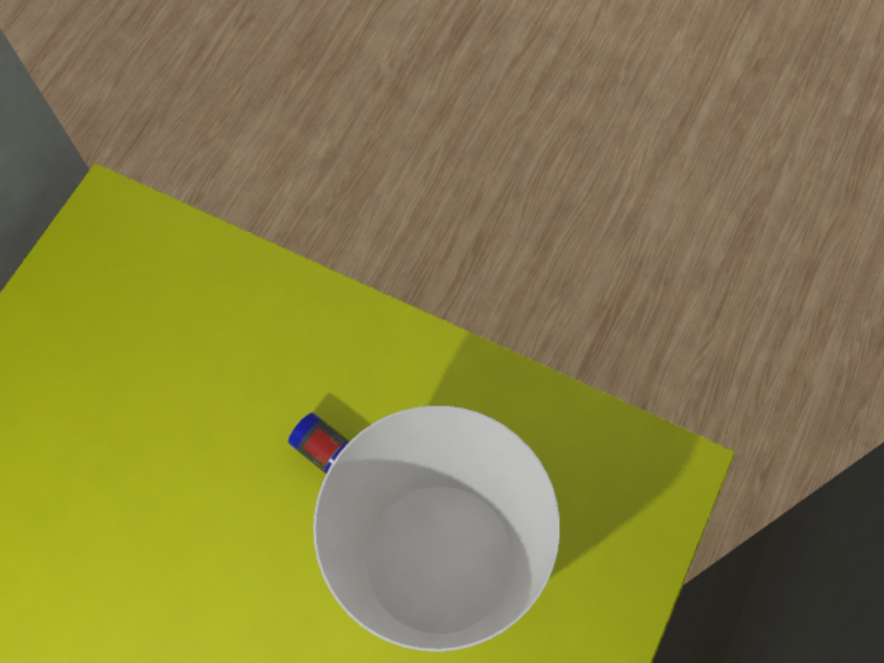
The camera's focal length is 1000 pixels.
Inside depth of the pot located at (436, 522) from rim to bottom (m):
0.186
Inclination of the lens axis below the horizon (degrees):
67
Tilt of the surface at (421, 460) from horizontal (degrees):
79
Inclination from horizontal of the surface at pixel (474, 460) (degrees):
79
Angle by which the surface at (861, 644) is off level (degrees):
90
